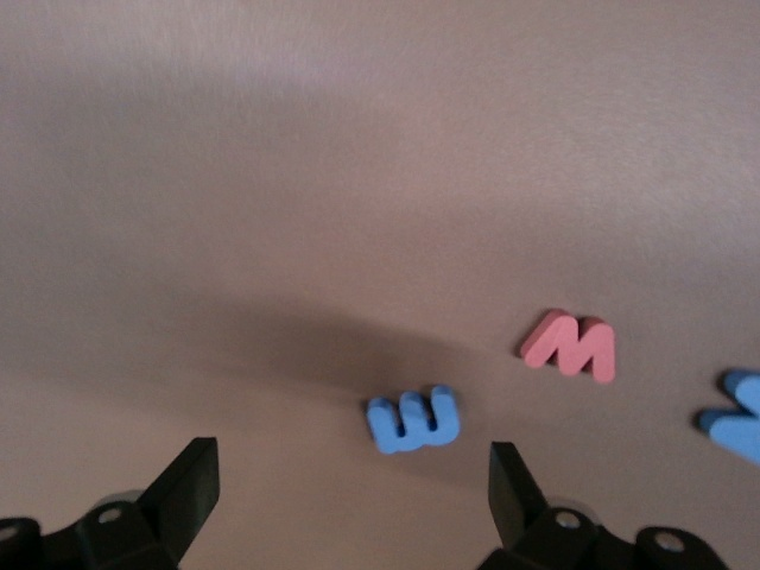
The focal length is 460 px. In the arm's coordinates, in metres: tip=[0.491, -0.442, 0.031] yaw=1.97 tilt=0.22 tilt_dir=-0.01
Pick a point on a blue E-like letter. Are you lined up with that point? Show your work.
Blue E-like letter: at (413, 420)
Where the gripper would land: (366, 414)
Error right in the picture ≈ 0.021 m
Error up in the picture ≈ -0.002 m
Picture right, in the arm's axes = (cos(yaw), sin(yaw)) = (cos(1.97), sin(1.97)) = (-0.389, 0.921)
Picture up, in the arm's axes = (-sin(yaw), cos(yaw)) = (-0.921, -0.389)
Move = error right * picture right + error up * picture up = 0.021 * (-0.389, 0.921) + (-0.002) * (-0.921, -0.389) = (-0.006, 0.020) m
Goal = tip + move = (0.491, -0.442) + (-0.006, 0.020) = (0.485, -0.422) m
Distance to move = sqrt((-0.006)^2 + 0.020^2) = 0.021 m
Lined up (within 0.02 m)? 0.021 >= 0.02, so no
